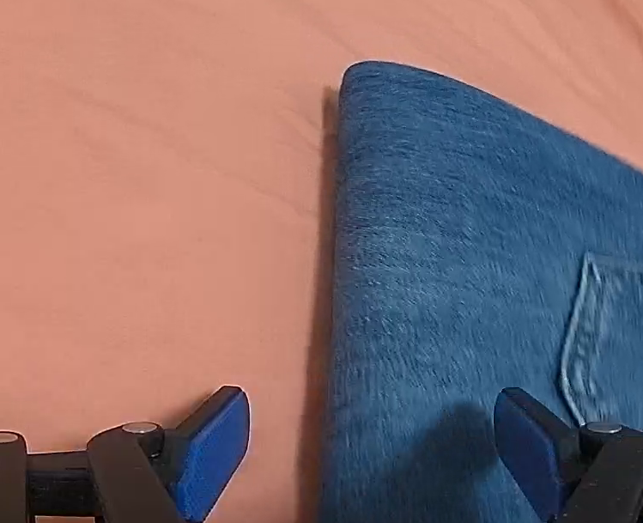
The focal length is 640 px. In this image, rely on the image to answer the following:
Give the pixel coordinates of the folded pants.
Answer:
[498,258]

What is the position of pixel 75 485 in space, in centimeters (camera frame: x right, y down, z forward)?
(-3.8, 3.4, 9.0)

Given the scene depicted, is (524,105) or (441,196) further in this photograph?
(524,105)

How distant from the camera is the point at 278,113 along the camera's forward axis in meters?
0.218

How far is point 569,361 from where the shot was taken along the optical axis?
0.178 m

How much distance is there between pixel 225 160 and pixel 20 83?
6.7cm

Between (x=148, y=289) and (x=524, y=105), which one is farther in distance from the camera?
(x=524, y=105)

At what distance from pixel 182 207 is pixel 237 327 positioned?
0.038 meters

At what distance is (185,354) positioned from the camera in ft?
0.502

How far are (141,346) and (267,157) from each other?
8.0cm

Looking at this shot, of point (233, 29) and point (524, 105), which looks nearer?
point (233, 29)

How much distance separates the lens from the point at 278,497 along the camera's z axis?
0.144m

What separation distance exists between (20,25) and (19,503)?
15.8cm

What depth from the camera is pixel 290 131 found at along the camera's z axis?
216 millimetres

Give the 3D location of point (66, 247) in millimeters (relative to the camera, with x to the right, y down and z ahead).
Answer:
(-64, -3, 152)

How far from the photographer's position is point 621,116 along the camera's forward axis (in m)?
0.383

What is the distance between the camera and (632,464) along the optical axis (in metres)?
0.085

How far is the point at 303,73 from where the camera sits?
0.237m
